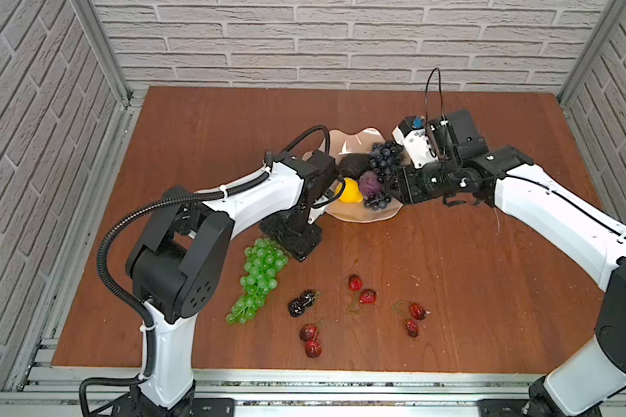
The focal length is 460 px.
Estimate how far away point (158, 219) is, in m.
0.534
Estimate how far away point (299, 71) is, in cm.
123.0
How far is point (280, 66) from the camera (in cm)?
122.4
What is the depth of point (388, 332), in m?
0.854
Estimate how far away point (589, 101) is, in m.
1.194
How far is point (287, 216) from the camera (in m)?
0.782
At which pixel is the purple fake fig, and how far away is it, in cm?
(369, 182), 100.1 cm
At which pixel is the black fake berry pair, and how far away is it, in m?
(296, 306), 0.860 m
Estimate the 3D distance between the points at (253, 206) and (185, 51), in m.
0.711
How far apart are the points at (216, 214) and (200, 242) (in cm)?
3.6
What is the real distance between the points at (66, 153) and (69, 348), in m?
0.395
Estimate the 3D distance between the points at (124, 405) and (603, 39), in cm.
125.8
